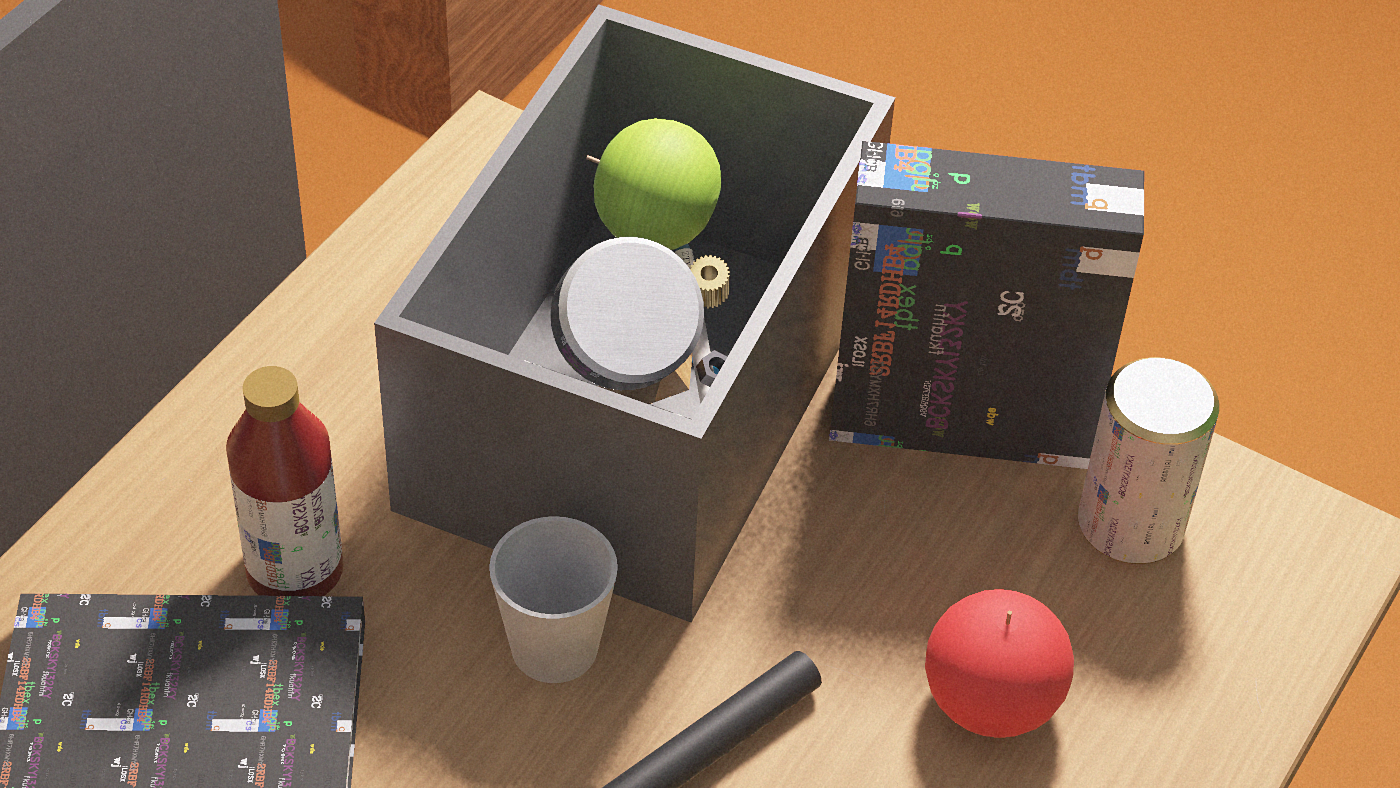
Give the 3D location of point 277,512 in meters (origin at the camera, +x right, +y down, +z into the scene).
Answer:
(-0.239, 0.067, 1.492)

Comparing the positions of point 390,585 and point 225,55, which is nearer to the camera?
point 390,585

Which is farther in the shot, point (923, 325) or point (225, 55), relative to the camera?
point (225, 55)

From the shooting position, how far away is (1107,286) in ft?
5.000

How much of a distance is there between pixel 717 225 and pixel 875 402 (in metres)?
0.196

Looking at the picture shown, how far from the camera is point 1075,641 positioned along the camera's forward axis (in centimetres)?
156.2

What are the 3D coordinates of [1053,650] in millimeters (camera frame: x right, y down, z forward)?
(197, 143, 1473)

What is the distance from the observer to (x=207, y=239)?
6.555 ft

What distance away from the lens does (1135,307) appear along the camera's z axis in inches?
115.76

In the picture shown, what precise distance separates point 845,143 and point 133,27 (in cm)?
50.7

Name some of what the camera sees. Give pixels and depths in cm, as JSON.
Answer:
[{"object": "can", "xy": [627, 313], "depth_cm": 150.4}, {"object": "box", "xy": [984, 302], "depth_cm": 154.6}]

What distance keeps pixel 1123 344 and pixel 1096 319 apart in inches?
54.23

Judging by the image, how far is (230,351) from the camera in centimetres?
168.9

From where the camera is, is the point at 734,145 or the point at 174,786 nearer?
the point at 174,786

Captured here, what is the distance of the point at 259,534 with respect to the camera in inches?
59.52

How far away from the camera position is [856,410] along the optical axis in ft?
5.353

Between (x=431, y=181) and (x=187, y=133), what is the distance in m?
0.225

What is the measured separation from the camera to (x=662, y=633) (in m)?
1.556
